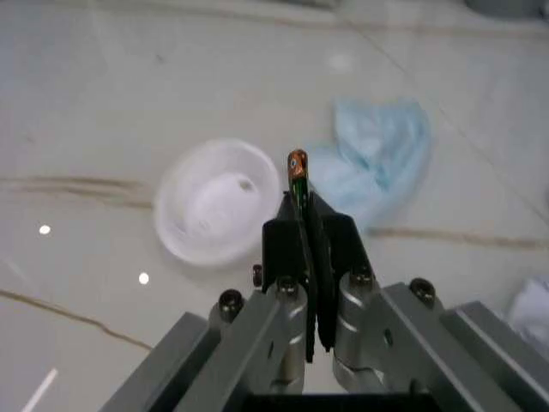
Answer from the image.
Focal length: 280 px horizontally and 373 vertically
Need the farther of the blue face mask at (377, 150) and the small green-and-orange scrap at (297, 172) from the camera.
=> The blue face mask is more distant.
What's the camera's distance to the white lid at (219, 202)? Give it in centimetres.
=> The camera is 22.8 centimetres from the white lid at (219, 202).
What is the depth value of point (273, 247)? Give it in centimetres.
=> 10.1 centimetres, roughly.
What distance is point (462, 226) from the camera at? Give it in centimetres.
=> 20.5 centimetres from the camera.
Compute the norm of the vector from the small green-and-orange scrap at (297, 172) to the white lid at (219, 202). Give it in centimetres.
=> My estimate is 10.7 centimetres.
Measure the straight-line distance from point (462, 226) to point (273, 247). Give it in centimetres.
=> They're about 17.6 centimetres apart.
